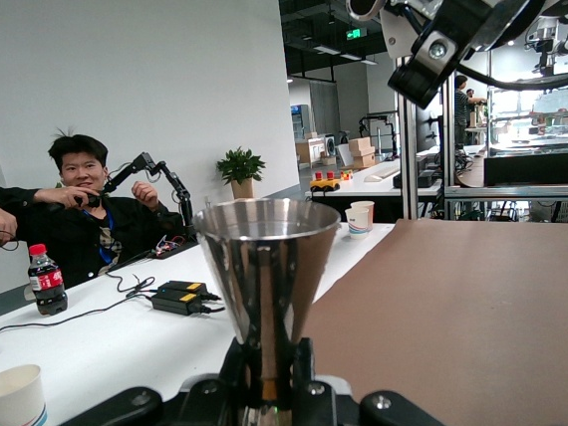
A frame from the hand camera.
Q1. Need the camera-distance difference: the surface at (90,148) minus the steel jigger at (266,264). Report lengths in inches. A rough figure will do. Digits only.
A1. 50

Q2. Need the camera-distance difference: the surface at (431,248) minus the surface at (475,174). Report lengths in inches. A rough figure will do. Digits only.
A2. -39

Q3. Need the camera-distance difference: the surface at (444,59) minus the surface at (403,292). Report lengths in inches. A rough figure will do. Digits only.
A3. -20

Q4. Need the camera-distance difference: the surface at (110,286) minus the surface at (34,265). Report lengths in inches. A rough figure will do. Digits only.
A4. 6

